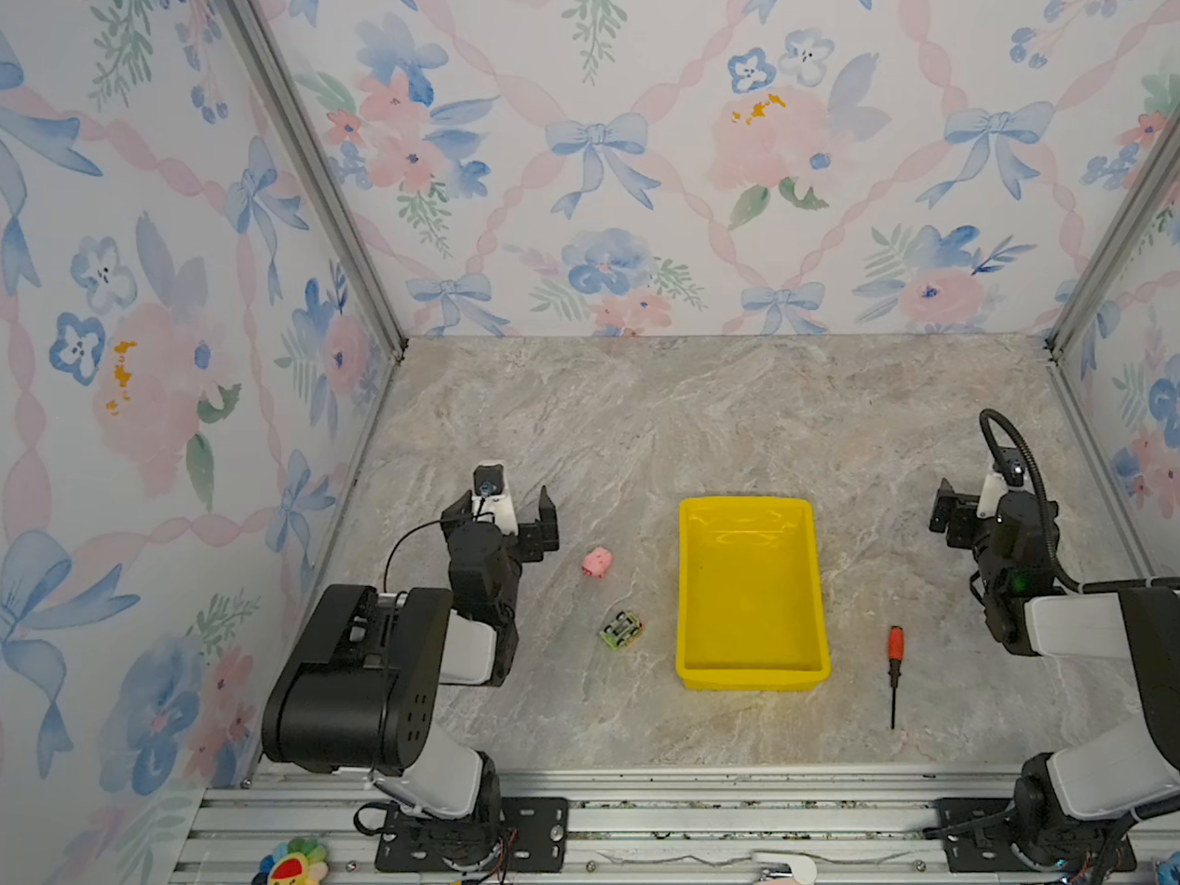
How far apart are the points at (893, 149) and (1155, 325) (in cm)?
46.4
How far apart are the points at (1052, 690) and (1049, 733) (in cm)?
5.3
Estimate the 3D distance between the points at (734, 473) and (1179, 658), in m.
0.64
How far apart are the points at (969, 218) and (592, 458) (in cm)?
68.6
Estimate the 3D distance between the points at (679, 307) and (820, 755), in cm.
72.7
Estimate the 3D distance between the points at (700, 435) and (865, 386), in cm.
29.7
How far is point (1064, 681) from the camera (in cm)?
86.1
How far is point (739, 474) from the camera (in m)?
1.06
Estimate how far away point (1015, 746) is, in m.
0.82
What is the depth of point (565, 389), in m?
1.16
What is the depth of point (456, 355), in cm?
121.8
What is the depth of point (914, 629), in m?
0.91
